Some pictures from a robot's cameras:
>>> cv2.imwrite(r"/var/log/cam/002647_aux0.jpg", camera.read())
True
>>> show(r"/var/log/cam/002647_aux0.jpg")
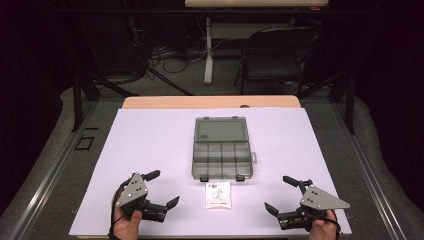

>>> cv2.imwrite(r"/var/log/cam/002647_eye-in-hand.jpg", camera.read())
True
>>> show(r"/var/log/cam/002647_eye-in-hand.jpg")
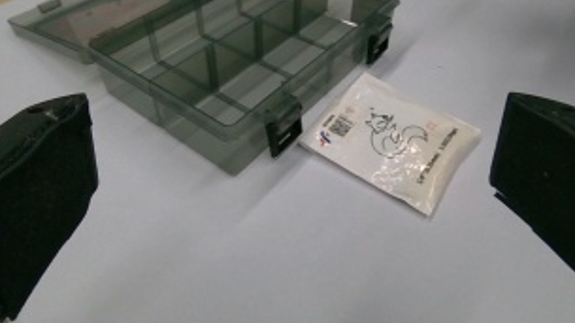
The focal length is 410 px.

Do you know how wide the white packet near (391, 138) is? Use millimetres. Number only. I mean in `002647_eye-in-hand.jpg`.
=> 80
